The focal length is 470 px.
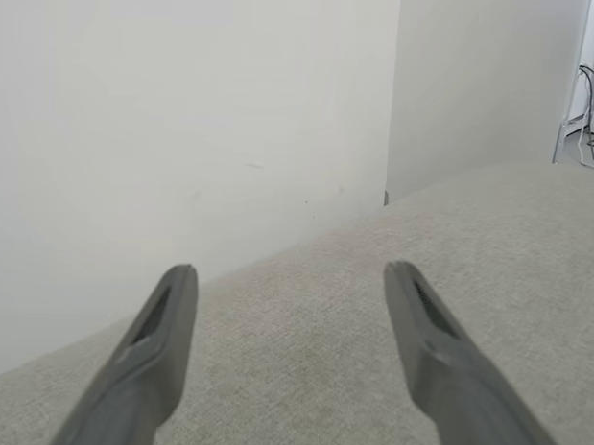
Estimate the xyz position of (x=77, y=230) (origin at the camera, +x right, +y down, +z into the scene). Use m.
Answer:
(-0.179, 0.006, 0.383)

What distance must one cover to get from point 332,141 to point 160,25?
0.269 metres

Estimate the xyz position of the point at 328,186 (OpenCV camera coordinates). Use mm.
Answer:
(40, -48, 612)

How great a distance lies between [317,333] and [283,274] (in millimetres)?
71

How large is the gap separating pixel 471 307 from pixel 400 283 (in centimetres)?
18.4

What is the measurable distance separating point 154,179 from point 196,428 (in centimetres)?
27.3

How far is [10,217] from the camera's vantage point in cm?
34.4

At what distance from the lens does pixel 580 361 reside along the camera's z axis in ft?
0.722

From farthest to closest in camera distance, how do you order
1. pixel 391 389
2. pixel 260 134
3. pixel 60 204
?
pixel 260 134 → pixel 60 204 → pixel 391 389

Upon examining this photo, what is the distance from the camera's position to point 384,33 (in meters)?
0.608

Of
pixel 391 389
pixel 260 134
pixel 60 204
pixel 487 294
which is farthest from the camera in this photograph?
pixel 260 134

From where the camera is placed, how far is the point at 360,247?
0.348 metres

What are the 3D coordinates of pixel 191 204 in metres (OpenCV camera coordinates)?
(-0.103, -0.018, 0.461)

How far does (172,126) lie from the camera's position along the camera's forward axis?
0.422m

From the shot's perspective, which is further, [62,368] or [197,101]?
[197,101]

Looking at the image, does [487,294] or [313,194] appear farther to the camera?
[313,194]

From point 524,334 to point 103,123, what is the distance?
13.00 inches

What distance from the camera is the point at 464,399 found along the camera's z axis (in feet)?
0.243

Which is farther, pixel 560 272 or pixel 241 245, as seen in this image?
pixel 241 245

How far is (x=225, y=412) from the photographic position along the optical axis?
0.204m

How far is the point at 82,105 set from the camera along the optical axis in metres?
0.359

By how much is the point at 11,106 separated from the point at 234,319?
8.64 inches

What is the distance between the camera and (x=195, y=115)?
0.437 metres
